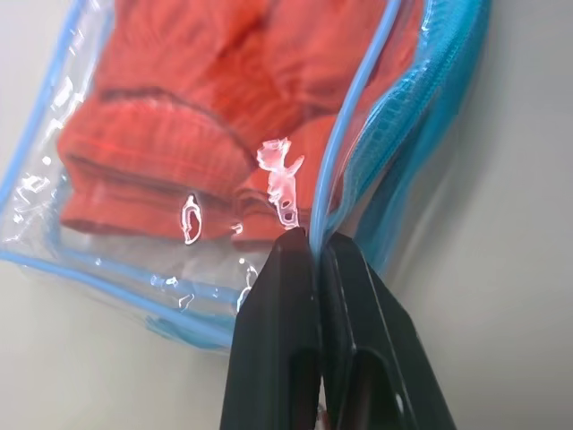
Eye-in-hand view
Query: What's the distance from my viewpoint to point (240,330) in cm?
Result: 6.3 cm
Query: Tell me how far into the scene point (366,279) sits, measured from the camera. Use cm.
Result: 7.0 cm
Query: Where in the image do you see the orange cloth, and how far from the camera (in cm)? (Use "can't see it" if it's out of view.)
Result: (179,108), 14.4 cm
